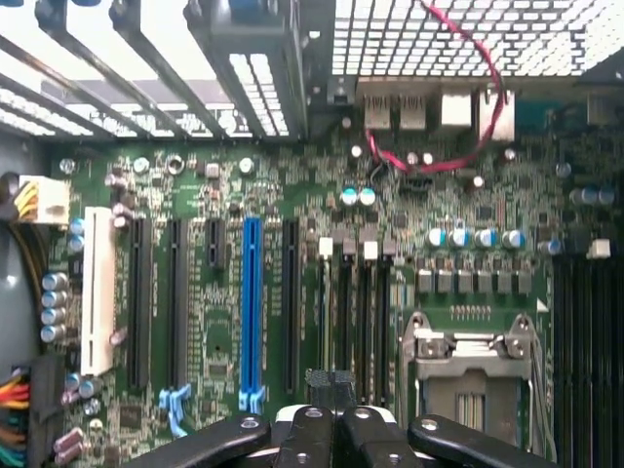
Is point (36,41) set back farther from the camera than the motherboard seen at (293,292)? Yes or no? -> No
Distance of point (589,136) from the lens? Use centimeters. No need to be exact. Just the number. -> 21
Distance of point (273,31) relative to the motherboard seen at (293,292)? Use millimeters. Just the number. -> 131
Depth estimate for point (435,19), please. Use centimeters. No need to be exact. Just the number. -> 13
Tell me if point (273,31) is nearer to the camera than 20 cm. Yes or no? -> Yes
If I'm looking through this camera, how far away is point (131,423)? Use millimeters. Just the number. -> 208
